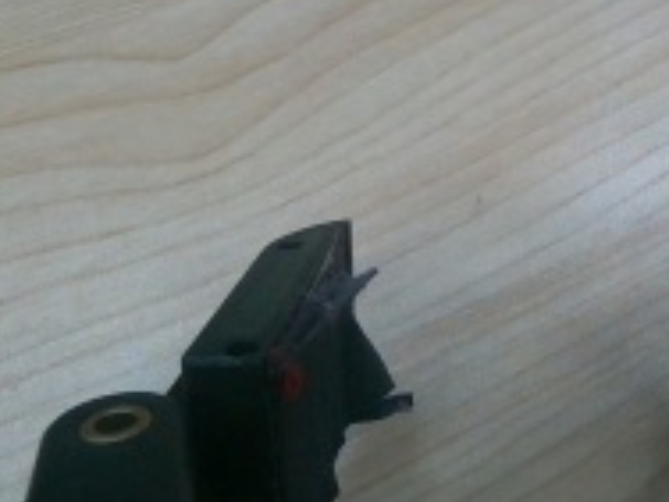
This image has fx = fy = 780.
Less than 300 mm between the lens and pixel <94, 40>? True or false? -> True.
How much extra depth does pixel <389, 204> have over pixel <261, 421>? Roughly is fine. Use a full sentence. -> Measured from the camera, pixel <389, 204> sits behind pixel <261, 421> by 62 mm.
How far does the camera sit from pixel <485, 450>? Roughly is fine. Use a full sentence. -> Pixel <485, 450> appears at a camera distance of 112 mm.
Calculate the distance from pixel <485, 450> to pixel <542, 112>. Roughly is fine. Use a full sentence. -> In the real scene, pixel <485, 450> and pixel <542, 112> are separated by 64 mm, point to point.
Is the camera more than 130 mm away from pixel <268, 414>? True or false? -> False.
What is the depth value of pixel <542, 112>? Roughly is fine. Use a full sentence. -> From the lens, pixel <542, 112> is about 140 mm away.
